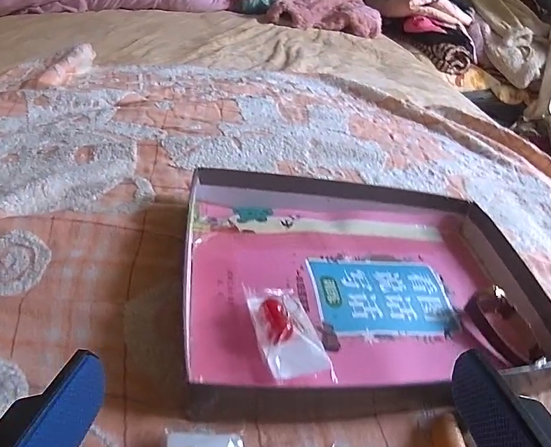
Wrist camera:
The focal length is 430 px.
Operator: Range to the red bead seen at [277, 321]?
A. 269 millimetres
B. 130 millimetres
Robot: A
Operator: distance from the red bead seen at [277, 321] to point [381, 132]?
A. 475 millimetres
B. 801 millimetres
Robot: A
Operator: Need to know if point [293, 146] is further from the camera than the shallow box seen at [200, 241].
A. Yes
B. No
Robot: A
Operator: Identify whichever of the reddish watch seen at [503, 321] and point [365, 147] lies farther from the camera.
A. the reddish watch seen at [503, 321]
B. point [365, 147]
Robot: B
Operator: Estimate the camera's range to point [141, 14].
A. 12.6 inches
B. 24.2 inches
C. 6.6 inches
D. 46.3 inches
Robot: D
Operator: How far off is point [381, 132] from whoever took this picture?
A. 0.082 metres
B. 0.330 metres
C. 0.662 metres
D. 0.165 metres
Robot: C
